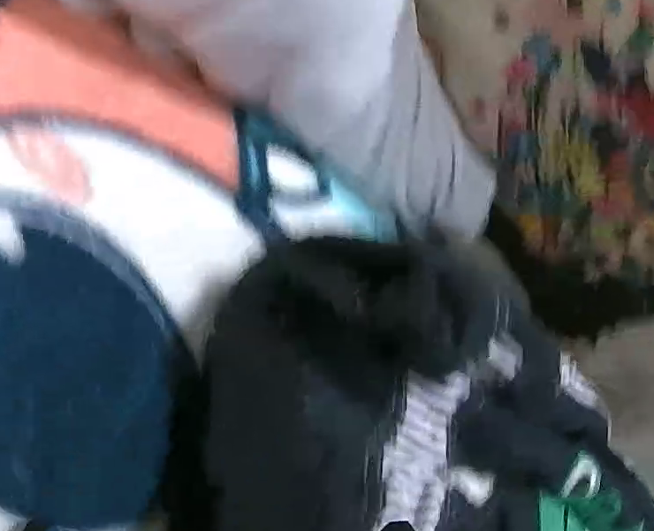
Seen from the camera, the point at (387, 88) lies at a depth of 23.3 cm.
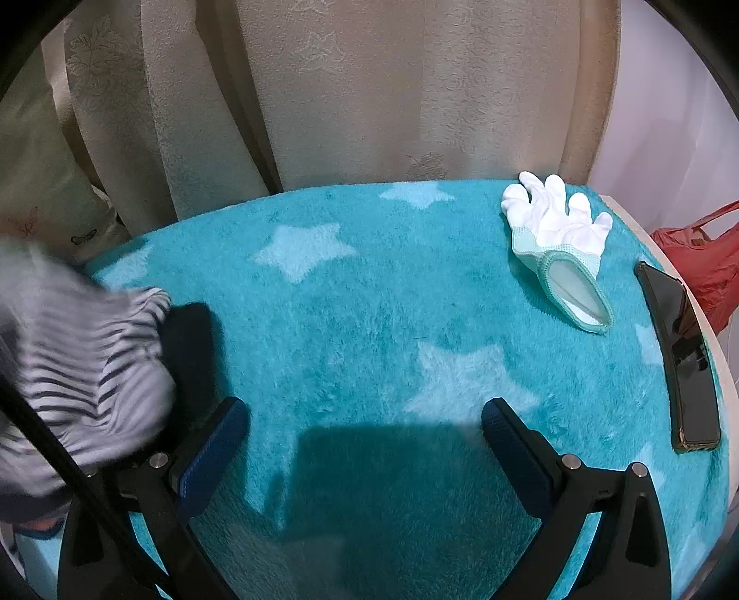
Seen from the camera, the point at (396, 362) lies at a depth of 11.9 cm.
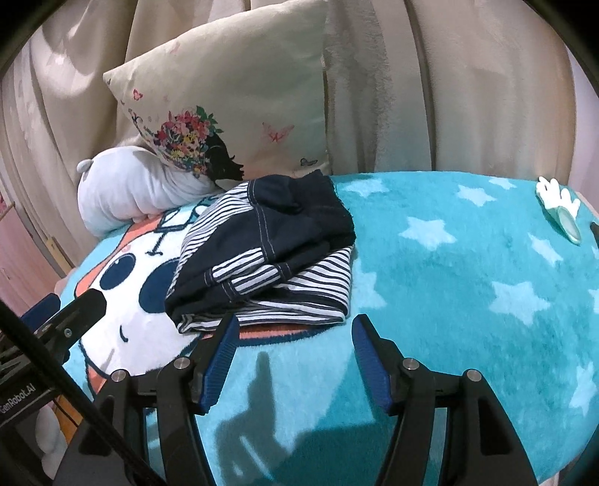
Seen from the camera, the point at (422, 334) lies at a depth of 13.1 cm.
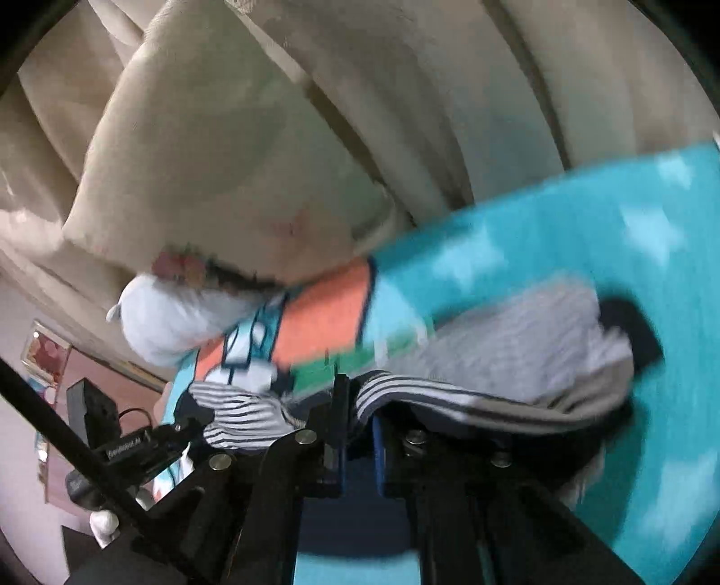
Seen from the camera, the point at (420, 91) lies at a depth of 14.3 cm.
